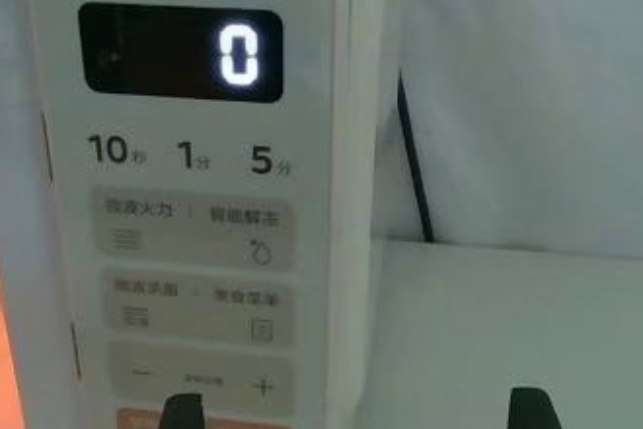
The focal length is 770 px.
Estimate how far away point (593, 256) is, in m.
0.52
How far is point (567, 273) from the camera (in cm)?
50.0
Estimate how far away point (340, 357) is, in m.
0.23
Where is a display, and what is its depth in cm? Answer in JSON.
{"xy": [205, 53], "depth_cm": 19.1}
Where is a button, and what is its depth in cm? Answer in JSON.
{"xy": [149, 371], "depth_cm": 23.5}
